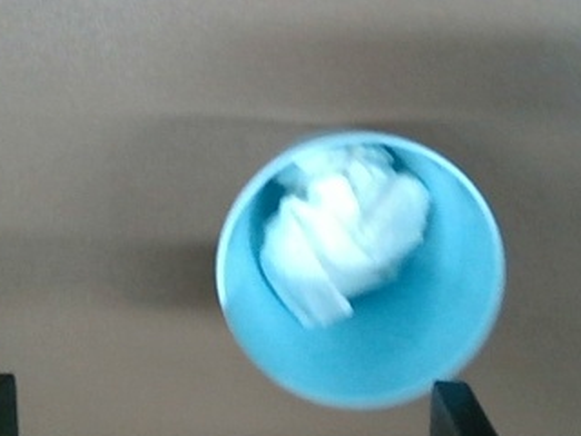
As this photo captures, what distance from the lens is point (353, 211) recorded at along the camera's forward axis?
0.748 feet

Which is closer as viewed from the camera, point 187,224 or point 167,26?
point 167,26

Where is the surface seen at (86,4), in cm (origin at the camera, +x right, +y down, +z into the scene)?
(-7.5, -7.9, 25.1)

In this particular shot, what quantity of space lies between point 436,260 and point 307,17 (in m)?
0.098

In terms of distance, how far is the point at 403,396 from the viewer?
20.5 centimetres

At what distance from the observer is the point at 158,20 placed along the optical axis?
0.830 ft

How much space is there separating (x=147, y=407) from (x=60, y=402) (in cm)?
3.6

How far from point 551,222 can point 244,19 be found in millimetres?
141

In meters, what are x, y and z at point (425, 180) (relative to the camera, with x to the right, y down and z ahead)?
(0.045, -0.013, 0.237)

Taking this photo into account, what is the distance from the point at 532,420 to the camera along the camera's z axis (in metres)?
0.299

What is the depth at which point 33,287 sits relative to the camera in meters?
0.281

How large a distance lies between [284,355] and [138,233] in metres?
0.090

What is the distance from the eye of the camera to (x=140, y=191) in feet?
0.889

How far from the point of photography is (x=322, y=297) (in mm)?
230

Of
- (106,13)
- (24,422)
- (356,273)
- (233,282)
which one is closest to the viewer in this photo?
(233,282)

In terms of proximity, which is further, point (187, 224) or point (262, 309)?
point (187, 224)

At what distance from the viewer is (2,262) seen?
278 mm

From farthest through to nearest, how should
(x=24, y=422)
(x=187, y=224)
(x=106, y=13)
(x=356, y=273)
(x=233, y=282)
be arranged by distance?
(x=24, y=422) → (x=187, y=224) → (x=106, y=13) → (x=356, y=273) → (x=233, y=282)

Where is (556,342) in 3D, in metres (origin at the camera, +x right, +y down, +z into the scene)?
(0.106, 0.049, 0.289)

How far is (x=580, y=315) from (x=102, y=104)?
20.4 centimetres

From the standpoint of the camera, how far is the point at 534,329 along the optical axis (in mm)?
288

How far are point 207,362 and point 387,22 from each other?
151mm

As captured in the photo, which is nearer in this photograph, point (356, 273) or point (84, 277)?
point (356, 273)
